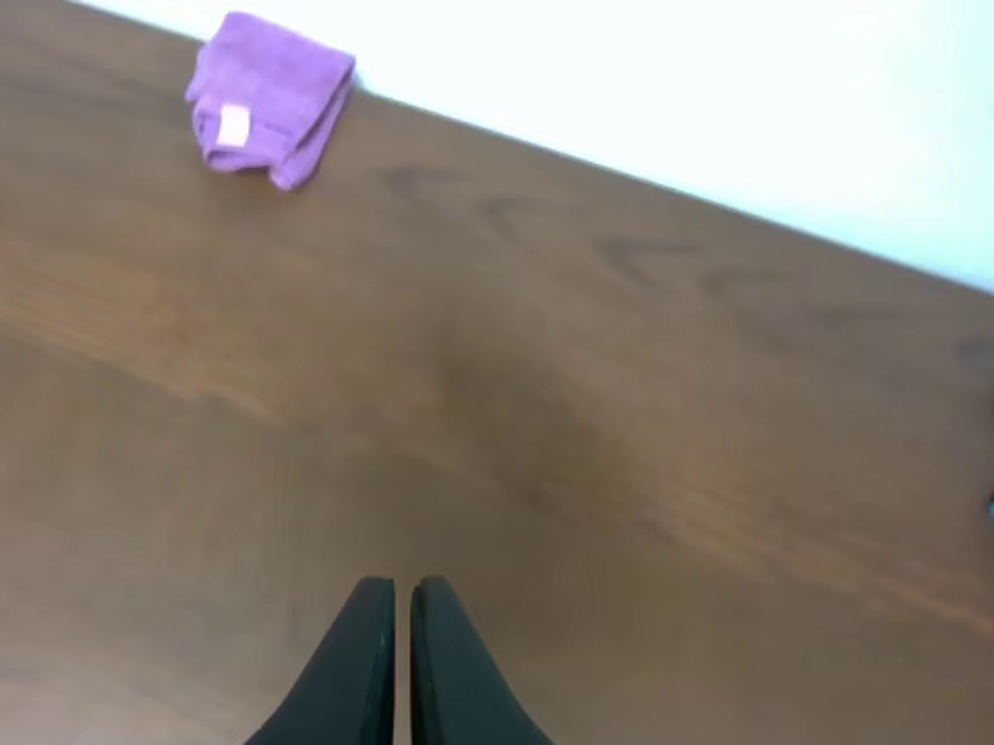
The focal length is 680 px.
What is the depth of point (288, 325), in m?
0.49
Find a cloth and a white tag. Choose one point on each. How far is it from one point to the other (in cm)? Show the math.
Cloth: pixel (272, 83), depth ≈ 54.5 cm
White tag: pixel (235, 114), depth ≈ 51.6 cm
Gap across the image ≈ 4.3 cm
Depth gap = 54.5 − 51.6 = 2.9 cm
Distance = √(gap across the image² + depth gap²) = √(4.3² + 2.9²) = 5.2 cm
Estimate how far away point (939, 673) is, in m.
0.44
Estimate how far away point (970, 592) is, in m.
0.47
